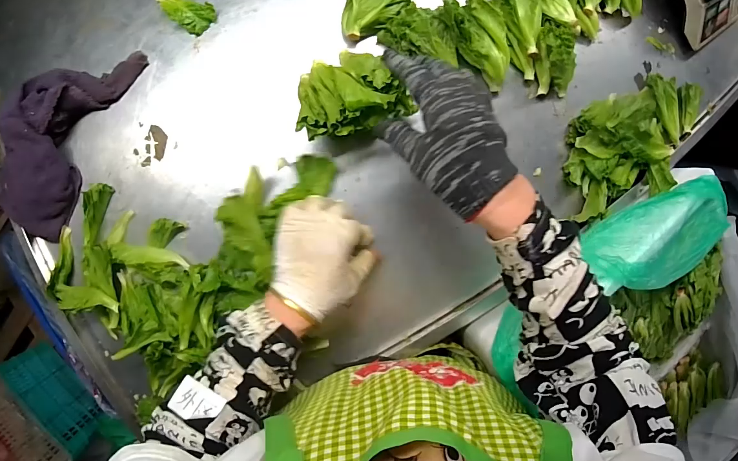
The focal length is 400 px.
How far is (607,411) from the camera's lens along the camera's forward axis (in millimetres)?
247

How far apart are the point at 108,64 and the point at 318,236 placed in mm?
378

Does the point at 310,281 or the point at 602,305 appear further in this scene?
the point at 310,281

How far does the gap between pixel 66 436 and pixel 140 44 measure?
1.260 meters

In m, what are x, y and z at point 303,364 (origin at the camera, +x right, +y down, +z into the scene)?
(-0.081, 0.168, 0.472)

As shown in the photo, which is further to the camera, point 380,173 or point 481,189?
point 380,173

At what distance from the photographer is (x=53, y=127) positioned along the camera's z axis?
380 mm

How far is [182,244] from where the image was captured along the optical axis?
0.452 m

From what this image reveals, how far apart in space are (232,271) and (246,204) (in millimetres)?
84

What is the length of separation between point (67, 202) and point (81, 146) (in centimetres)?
7.9

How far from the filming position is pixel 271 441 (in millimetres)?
252

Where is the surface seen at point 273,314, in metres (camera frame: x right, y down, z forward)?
(-0.091, 0.081, 0.368)

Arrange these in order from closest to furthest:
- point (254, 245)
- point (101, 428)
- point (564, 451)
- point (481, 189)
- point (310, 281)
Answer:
point (564, 451) < point (481, 189) < point (310, 281) < point (254, 245) < point (101, 428)

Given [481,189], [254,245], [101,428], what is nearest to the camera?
[481,189]

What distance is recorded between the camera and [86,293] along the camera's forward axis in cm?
40.9

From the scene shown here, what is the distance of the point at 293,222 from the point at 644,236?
0.423m

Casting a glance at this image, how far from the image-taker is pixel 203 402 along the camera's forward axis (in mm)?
326

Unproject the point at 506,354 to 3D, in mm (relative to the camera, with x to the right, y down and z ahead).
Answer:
(151, 133, 397)

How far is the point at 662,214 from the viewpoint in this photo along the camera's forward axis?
405 mm

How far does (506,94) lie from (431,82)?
228 mm

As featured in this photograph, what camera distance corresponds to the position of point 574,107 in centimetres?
47.8

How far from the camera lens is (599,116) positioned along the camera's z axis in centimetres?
46.8

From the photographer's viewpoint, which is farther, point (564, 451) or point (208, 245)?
point (208, 245)
